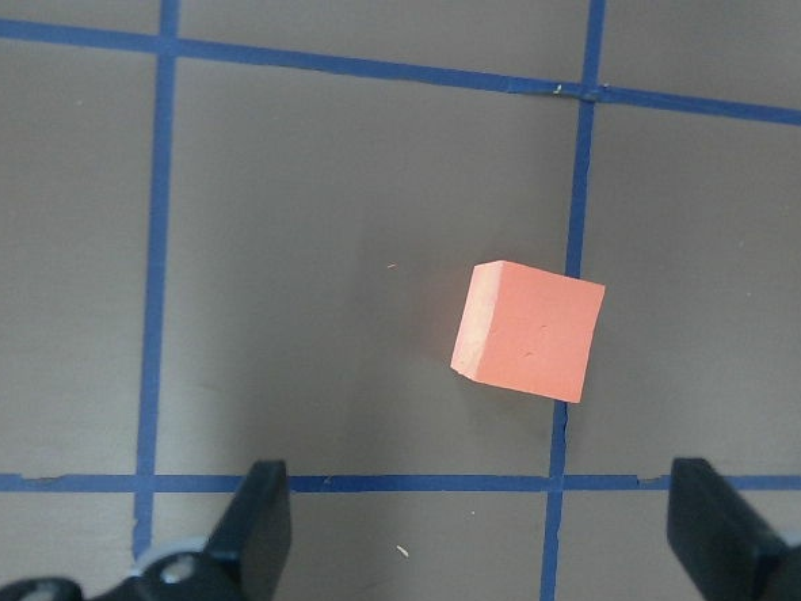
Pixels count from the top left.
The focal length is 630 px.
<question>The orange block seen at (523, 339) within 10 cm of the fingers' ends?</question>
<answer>No.</answer>
